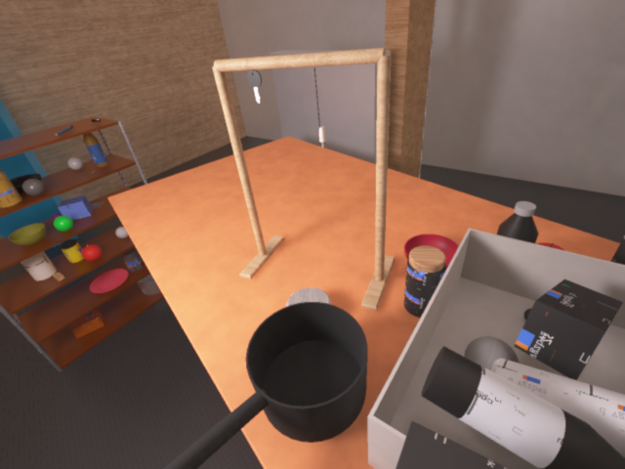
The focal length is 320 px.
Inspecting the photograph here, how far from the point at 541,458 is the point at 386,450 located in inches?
5.77

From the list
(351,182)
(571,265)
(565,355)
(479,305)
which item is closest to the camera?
(565,355)

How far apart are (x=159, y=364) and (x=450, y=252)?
1.35 m

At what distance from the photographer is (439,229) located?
80.1 centimetres

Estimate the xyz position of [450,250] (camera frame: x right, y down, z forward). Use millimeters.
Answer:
(303, 35, 699)

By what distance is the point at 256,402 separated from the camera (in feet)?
1.27

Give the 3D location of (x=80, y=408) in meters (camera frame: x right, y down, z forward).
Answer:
(-0.947, 0.712, 1.303)

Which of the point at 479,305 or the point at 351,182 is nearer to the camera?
the point at 479,305

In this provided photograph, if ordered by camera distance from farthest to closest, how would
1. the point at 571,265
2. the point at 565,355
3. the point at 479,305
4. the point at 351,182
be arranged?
the point at 351,182 → the point at 479,305 → the point at 571,265 → the point at 565,355

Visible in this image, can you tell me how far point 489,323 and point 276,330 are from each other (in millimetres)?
368

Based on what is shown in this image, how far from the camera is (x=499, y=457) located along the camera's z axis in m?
0.39

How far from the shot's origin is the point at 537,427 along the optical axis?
29.4cm

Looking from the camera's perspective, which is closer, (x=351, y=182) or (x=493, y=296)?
(x=493, y=296)

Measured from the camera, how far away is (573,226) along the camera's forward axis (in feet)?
6.38

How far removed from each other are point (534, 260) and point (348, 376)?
0.37m

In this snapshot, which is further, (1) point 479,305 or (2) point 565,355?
(1) point 479,305

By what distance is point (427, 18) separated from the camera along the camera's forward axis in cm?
124.4

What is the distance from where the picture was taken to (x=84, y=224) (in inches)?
55.80

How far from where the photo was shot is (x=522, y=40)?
2.06 metres

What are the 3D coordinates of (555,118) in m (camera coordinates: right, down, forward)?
(1.646, -0.785, 2.164)

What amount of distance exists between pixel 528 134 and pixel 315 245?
89.96 inches

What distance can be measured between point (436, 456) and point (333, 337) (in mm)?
313

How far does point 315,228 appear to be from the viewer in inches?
33.97
